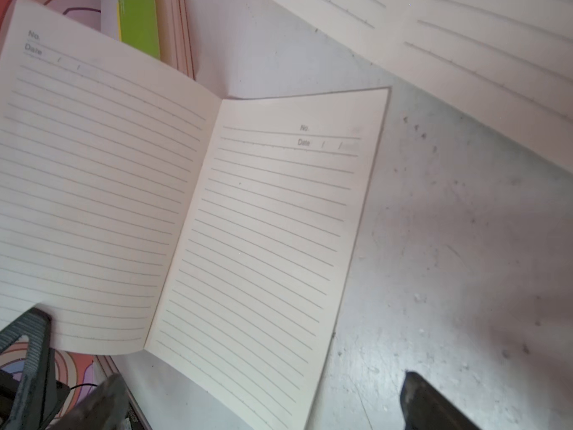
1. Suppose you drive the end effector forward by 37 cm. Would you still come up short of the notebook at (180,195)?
No
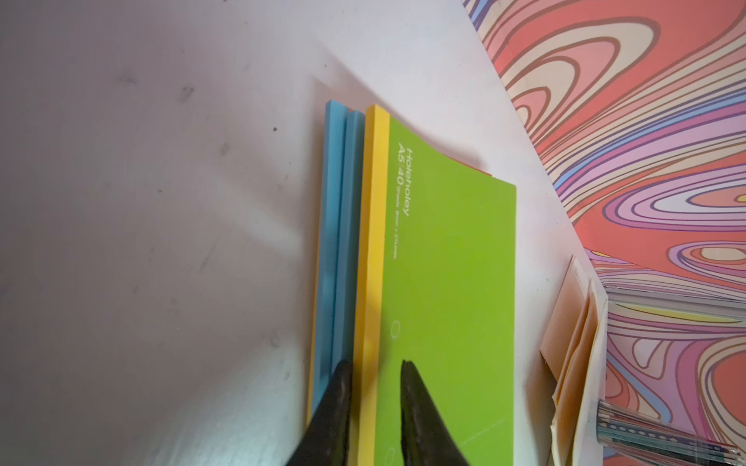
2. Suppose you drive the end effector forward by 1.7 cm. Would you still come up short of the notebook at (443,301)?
Yes
